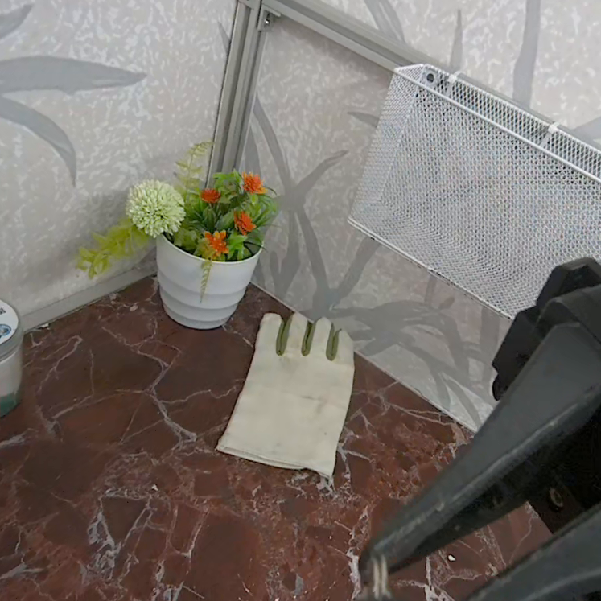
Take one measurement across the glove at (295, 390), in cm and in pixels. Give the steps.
Real span ~ 13.1 cm
Opposite edges: (245, 379), (348, 403)
Span in pixels = sqrt((348 - 245)**2 + (403 - 379)**2) = 106 px
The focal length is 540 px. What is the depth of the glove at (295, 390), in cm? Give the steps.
Depth = focal length * real span / span in pixels = 540 * 13.1 / 106 = 66.7 cm
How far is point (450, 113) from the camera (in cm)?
64.4
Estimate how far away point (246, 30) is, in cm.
72.1
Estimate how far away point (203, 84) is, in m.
0.73
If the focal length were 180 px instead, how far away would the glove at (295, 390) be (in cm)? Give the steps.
Depth = focal length * real span / span in pixels = 180 * 13.1 / 106 = 22.2 cm
